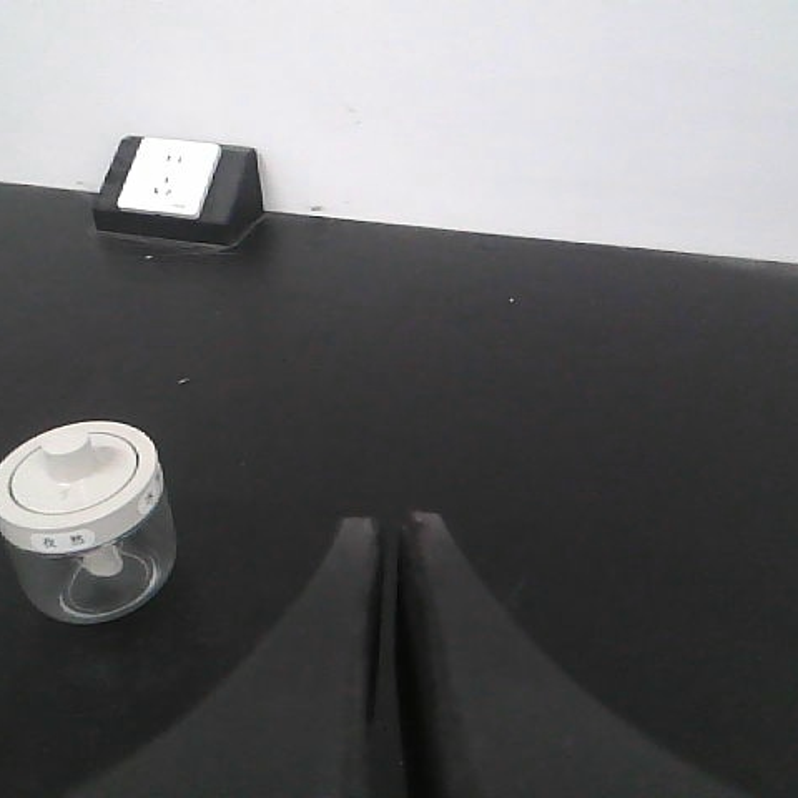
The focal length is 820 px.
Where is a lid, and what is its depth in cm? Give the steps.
Position in the image: (73, 489)
Edges: (60, 427), (90, 548)
Apparent size = √((90 − 60)² + (548 − 427)²) = 125 px
Actual size ≈ 6.3 cm
Distance from the camera = focal length × actual size / apparent size = 820 × 6.3 / 125 = 41.3 cm
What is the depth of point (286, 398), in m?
0.61
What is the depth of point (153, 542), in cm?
43.0
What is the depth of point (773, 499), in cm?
51.7
